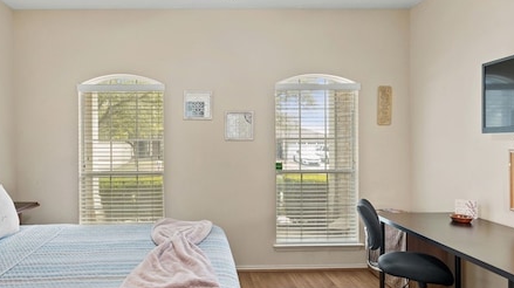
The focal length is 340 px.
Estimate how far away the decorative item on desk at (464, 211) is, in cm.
283.8
